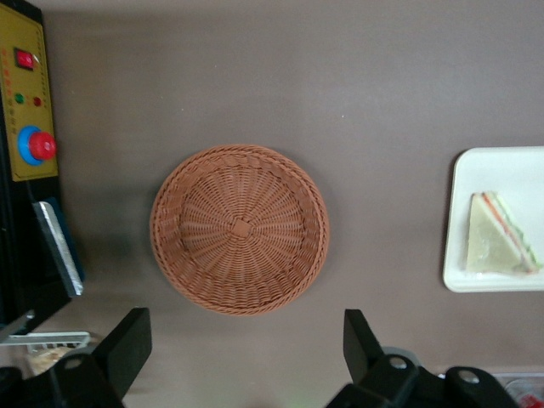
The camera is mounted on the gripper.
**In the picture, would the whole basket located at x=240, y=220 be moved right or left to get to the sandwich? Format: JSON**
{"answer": "right"}

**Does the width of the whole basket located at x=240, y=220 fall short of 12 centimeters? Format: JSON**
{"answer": false}

